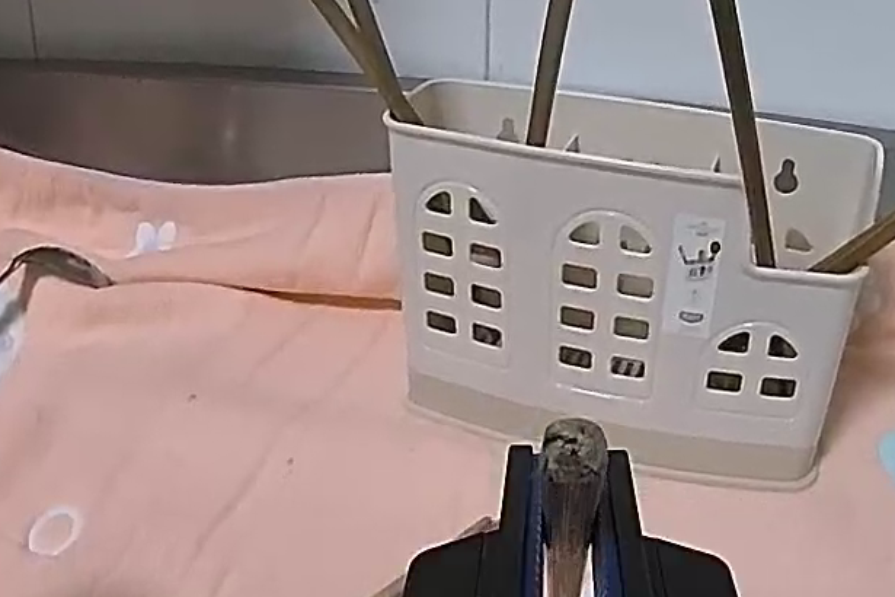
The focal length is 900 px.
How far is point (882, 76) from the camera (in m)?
0.432
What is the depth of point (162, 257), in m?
0.482
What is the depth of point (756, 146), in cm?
27.8
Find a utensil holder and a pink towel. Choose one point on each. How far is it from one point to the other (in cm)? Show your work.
Utensil holder: at (585, 275), depth ≈ 34.7 cm
Pink towel: at (149, 479), depth ≈ 35.6 cm
Difference in the image plane ≈ 21.0 cm
Depth difference = 35.6 − 34.7 = 0.9 cm
Total distance = √(difference in the image plane² + depth difference²) = √(21.0² + 0.9²) = 21.0 cm
